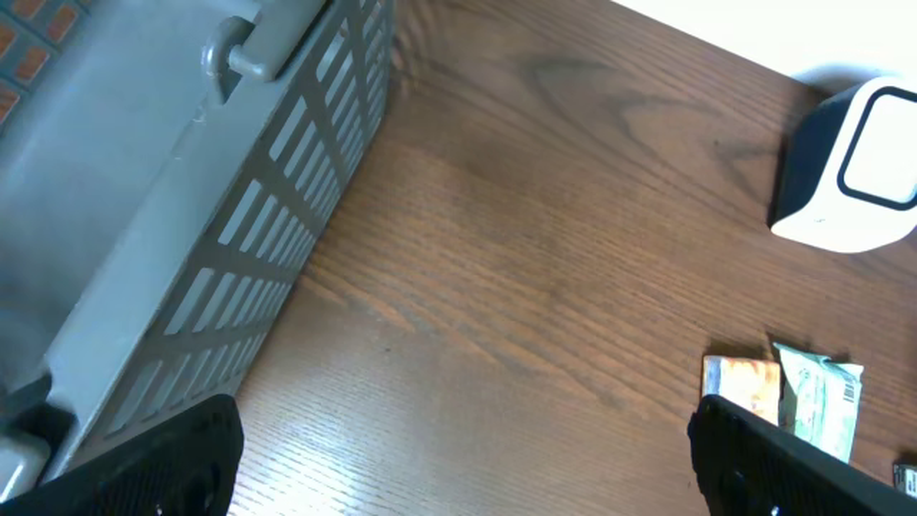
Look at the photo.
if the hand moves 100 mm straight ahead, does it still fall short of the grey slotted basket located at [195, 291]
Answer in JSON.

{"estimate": false}

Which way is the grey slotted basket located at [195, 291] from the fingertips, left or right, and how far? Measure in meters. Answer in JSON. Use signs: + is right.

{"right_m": -0.093}

